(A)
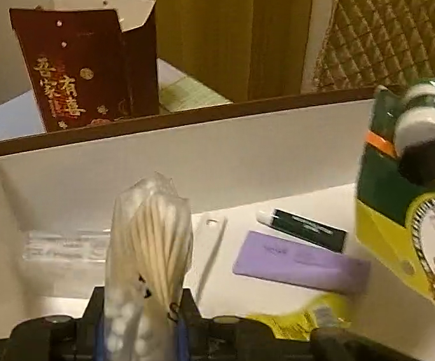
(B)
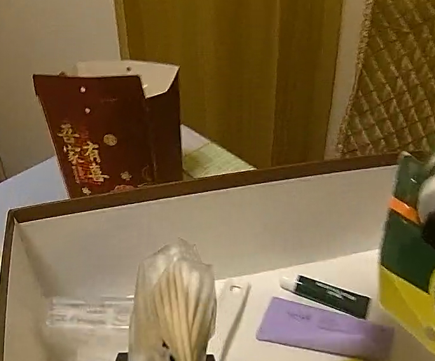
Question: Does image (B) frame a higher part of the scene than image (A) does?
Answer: yes

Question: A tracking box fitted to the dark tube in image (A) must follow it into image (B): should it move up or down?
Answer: down

